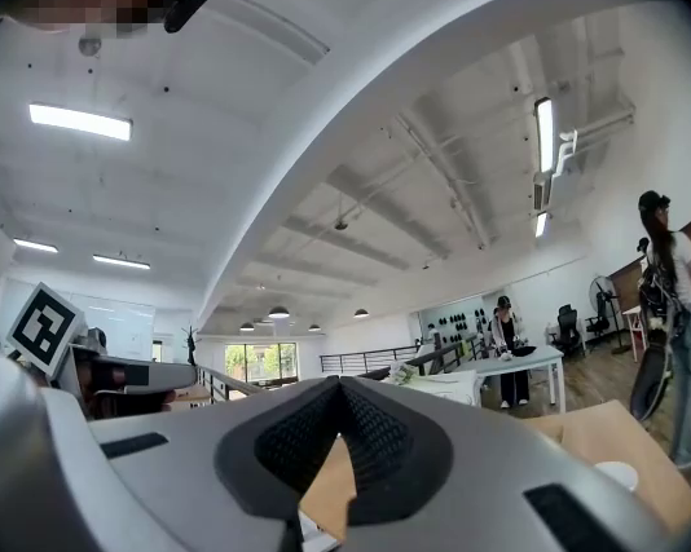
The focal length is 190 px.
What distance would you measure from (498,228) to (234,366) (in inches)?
403.63

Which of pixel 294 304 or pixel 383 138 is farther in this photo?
pixel 294 304

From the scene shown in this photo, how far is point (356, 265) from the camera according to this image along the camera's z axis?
6.424 m

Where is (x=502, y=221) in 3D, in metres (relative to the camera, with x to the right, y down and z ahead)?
(4.011, -1.422, 4.155)

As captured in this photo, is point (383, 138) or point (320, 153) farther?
point (383, 138)

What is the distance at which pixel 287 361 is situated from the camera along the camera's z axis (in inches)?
304.97

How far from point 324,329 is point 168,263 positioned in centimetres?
638.9

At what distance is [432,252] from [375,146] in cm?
378.8

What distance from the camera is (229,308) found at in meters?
7.384

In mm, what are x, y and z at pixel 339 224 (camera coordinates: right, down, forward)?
(-83, -754, 2788)

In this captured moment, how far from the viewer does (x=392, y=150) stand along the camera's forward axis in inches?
98.43

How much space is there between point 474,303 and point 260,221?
7.303 metres

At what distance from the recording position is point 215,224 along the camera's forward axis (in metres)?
3.452

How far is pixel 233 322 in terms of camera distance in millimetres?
7270

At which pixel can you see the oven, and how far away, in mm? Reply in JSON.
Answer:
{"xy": [432, 387], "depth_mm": 639}

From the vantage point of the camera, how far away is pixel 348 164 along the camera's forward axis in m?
2.717

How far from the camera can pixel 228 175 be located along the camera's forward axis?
255.4 centimetres

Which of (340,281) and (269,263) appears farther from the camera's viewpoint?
(340,281)
